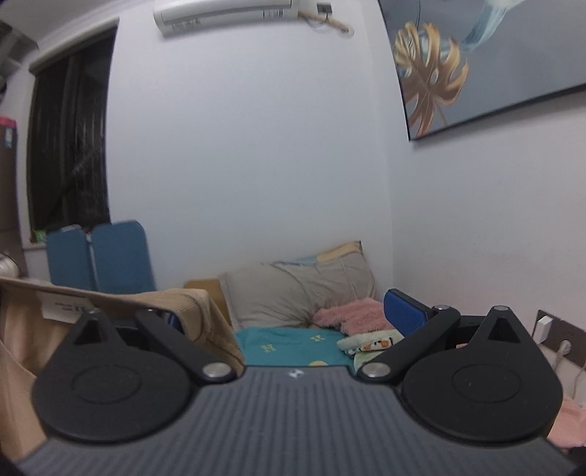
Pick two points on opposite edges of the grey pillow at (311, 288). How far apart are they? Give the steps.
Physical span ≈ 67.8 cm
Edges: (227, 306), (373, 275)
Span in pixels = √((373 − 227)² + (306 − 275)²) = 149 px
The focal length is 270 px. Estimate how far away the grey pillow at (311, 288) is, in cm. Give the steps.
Distance = focal length × physical span / span in pixels = 270 × 67.8 / 149 = 122.9 cm
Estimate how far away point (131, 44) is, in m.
1.136
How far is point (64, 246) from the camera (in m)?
1.150
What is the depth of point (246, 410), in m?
0.043
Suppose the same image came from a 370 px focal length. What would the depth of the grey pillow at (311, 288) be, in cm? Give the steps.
Distance = focal length × physical span / span in pixels = 370 × 67.8 / 149 = 168.4 cm
